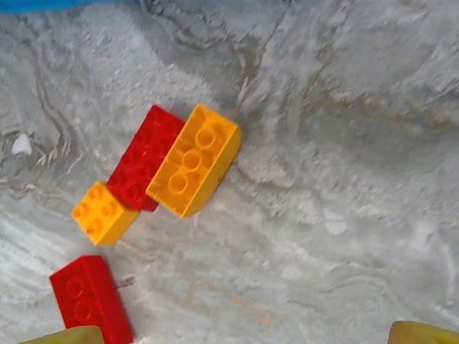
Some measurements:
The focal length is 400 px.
Input: Moving the small yellow lego at (104, 219) the greatest distance sideways to touch a side border, which border, right or left, would it touch? Answer in JSON.
Output: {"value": "right"}
Input: Which half of the picture would contain the small yellow lego at (104, 219), right or left, after a flip that keeps the top and bottom edges where they are? Answer in JSON.
Output: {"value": "right"}
